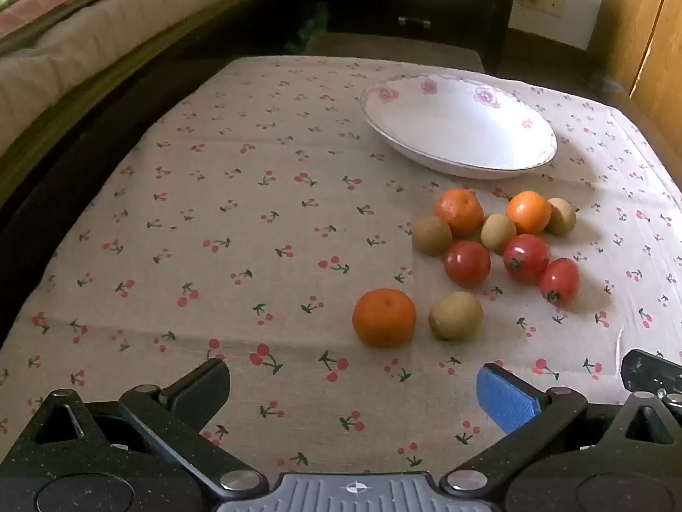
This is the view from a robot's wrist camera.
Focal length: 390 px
To centre the white plate at (464,127) by extending the frame, which side should I extend, right or left? Answer: right
For the shortest reach from an image edge to the red fruit at (561,279), should the arm enter from the right or left edge? Answer: right
For an arm entering from the left edge of the camera's view, which of the tangerine at (384,316) or the red fruit at (561,279) is first in line? Answer: the tangerine
Looking through the camera, which side of the red tomato at (527,251) does the tangerine at (384,316) not sit on, right or left? Answer: right
